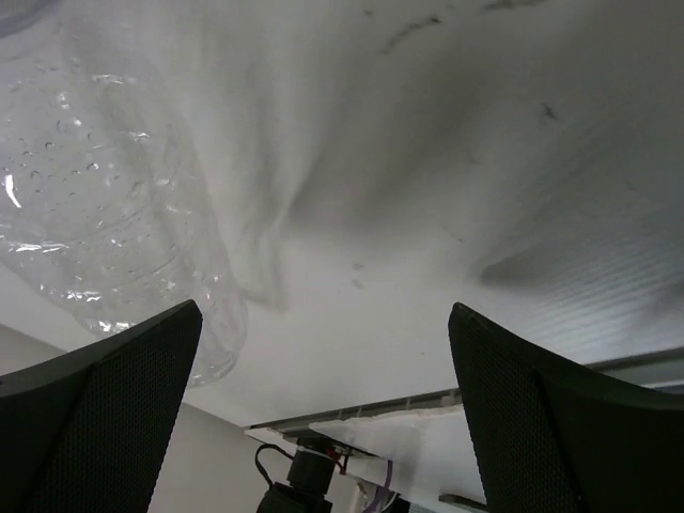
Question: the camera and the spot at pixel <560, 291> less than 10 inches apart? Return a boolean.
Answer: true

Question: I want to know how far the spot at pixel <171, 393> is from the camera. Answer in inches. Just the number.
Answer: 4.9

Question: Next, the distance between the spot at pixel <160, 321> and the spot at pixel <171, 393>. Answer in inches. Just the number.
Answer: 0.9

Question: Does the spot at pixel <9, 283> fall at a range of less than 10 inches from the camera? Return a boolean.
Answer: false

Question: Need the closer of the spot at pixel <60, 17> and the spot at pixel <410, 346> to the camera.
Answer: spot at pixel <60, 17>

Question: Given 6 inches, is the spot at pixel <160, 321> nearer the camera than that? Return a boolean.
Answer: true

